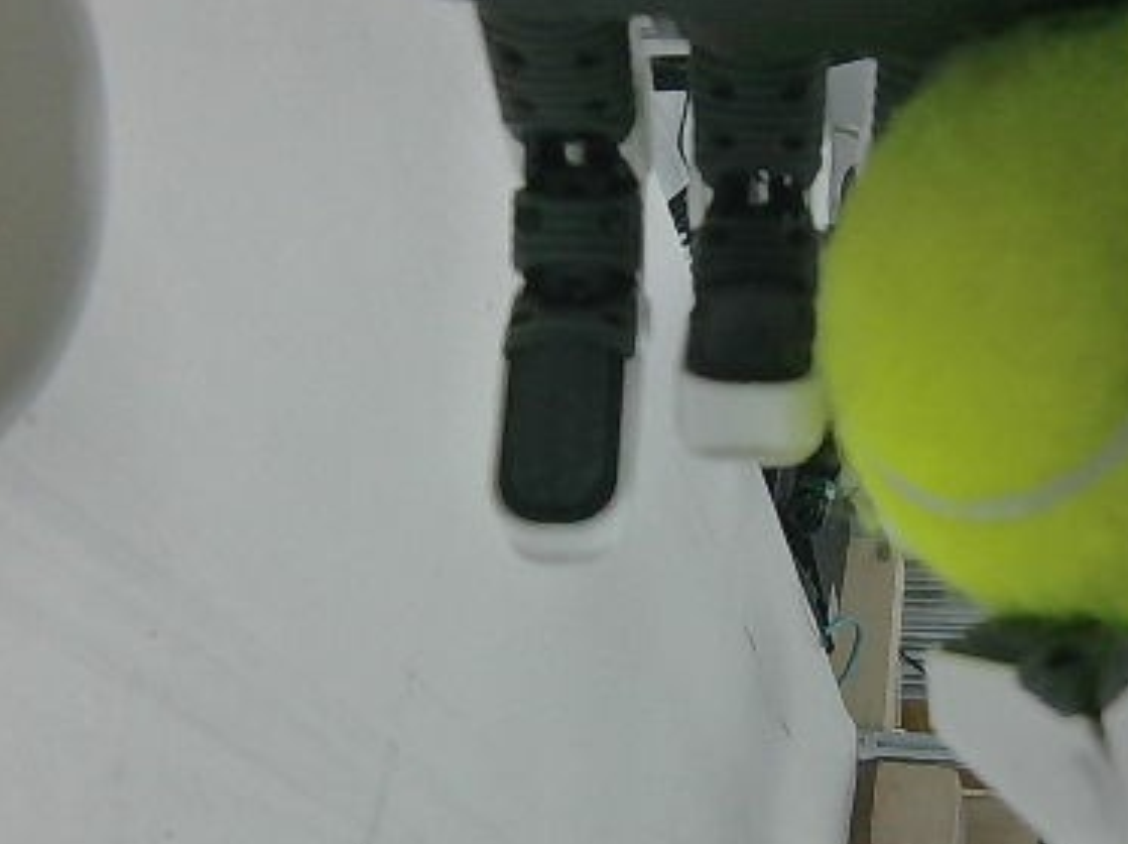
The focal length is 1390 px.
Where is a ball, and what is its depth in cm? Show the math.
Location: (987, 310)
Edges: (967, 54), (1011, 612)
Size in pixels = √((1011 − 967)² + (612 − 54)²) = 560 px
Physical size ≈ 4.7 cm
Depth = focal length × physical size / size in pixels = 1390 × 4.7 / 560 = 11.7 cm
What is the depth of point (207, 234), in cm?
37.3
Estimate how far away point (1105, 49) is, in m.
0.10
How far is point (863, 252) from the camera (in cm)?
12.0
